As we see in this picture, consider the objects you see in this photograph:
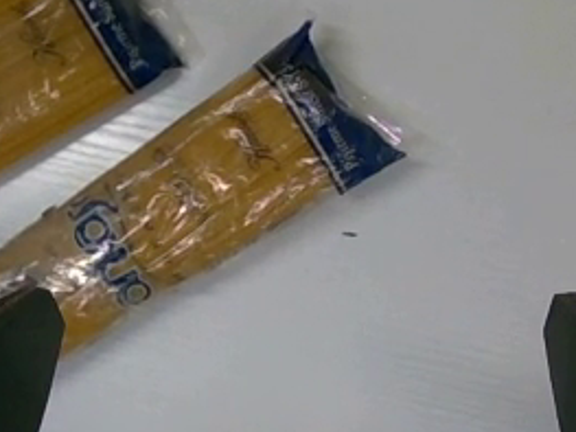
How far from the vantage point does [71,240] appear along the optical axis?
38.5 centimetres

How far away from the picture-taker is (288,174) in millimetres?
380

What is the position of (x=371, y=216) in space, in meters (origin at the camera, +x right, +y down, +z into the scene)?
(0.040, 0.000, 0.411)

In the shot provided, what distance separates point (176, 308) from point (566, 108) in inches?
8.27

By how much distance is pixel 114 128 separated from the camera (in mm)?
416

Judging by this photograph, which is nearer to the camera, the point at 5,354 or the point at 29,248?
the point at 5,354

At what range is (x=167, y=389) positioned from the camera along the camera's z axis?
41.5 cm

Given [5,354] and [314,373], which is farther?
[314,373]

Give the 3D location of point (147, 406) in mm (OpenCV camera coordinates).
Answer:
(-66, 91, 416)

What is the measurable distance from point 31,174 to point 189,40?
99 mm

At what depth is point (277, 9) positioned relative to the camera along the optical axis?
0.41 m

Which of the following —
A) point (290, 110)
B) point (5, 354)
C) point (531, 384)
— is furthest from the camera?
point (531, 384)

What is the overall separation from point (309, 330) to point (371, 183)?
0.249 ft

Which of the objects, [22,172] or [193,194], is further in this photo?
[22,172]

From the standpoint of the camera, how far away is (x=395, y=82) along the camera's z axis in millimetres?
411

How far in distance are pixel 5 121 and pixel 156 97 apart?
7.0 cm

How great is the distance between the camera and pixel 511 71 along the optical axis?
1.340 ft

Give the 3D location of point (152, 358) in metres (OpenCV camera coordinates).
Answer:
(-0.064, 0.068, 0.416)

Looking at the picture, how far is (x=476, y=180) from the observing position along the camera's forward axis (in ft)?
1.34

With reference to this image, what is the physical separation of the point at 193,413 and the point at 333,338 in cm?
7.6

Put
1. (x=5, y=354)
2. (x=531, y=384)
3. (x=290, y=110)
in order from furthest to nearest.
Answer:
(x=531, y=384) → (x=290, y=110) → (x=5, y=354)

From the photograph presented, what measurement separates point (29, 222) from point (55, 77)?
72 mm

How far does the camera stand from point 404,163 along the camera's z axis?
41.1 cm
